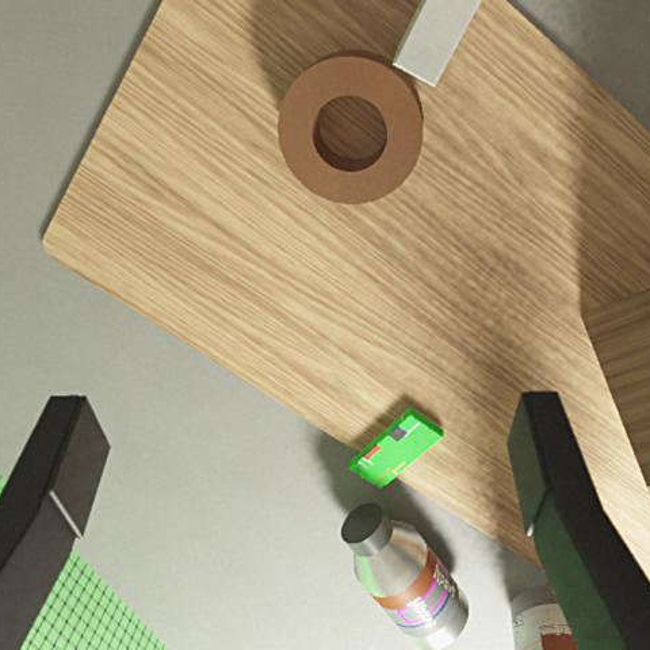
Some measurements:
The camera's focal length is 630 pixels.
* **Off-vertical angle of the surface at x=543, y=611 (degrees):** 0
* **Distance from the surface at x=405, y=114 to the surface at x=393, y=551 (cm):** 25.2
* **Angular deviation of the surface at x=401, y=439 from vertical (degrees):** 90
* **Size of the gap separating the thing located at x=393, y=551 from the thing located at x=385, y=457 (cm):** 1.0
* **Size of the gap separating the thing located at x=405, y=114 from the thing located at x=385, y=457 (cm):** 13.0
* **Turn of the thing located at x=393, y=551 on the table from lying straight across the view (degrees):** 57
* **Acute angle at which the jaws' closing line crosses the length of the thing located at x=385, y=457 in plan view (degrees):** 52
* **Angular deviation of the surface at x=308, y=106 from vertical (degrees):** 90
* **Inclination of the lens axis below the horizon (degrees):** 57
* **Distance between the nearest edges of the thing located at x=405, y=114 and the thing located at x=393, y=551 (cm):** 19.6
